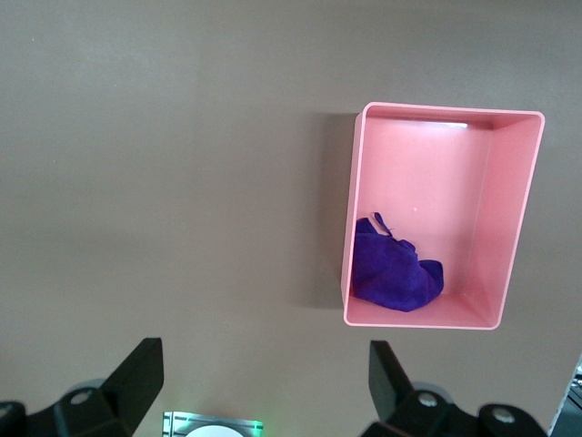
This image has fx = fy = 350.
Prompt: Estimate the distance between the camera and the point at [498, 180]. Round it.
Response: about 0.54 metres

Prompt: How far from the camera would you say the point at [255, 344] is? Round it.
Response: about 0.65 metres

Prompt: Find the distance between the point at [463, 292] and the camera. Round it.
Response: about 0.63 metres

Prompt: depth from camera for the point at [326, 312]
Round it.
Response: about 0.64 metres

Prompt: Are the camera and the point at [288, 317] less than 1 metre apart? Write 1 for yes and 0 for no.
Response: 1

